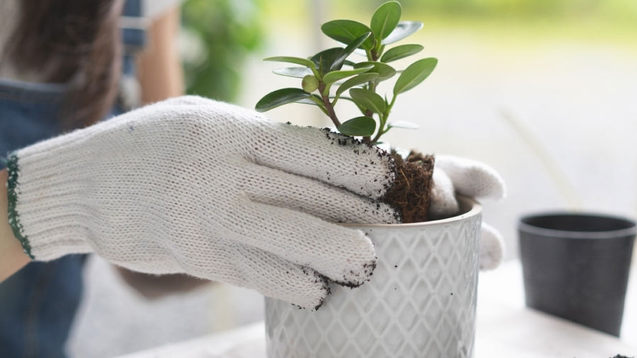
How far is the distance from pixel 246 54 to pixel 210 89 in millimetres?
158

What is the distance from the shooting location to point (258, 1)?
7.58ft

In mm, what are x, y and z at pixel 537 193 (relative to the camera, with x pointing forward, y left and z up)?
(3307, -1055, -68)

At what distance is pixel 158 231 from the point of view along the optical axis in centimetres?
48

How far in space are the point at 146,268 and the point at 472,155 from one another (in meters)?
3.40

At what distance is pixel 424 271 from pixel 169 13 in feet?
2.55

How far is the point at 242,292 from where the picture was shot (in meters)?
2.44

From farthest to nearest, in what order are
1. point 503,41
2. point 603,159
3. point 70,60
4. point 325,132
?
point 503,41 → point 603,159 → point 70,60 → point 325,132

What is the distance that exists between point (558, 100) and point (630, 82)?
0.60 meters

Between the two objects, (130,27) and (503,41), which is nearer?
(130,27)

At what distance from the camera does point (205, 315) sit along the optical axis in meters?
2.36

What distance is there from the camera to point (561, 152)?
12.7 feet

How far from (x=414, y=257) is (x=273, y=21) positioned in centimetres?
258

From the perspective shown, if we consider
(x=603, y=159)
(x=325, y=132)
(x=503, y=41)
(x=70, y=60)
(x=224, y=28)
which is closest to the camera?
(x=325, y=132)

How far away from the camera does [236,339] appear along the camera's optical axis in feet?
2.16

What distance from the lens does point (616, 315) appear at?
2.15 feet

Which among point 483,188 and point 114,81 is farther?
point 114,81

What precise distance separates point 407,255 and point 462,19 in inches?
151

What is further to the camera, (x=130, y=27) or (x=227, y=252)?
(x=130, y=27)

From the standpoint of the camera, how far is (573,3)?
13.8ft

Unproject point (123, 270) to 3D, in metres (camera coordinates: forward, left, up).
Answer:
(0.93, 0.26, -0.12)

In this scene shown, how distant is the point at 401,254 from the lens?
45 cm

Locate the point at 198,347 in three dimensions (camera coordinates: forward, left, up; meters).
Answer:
(0.64, 0.11, -0.15)
